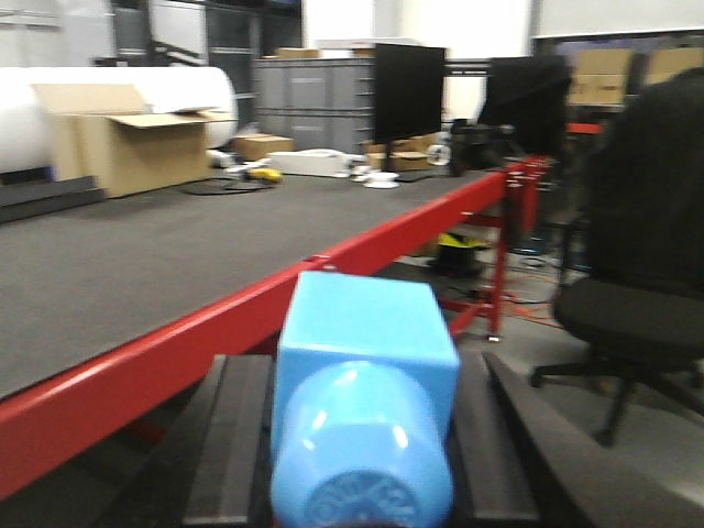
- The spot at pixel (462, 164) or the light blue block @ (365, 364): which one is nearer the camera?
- The light blue block @ (365, 364) is the nearer one.
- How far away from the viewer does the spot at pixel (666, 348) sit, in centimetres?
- Maybe 157.9 centimetres.
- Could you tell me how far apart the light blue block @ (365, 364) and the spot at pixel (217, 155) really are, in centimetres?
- About 210.1 centimetres.
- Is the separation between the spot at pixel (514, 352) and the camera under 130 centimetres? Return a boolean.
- false
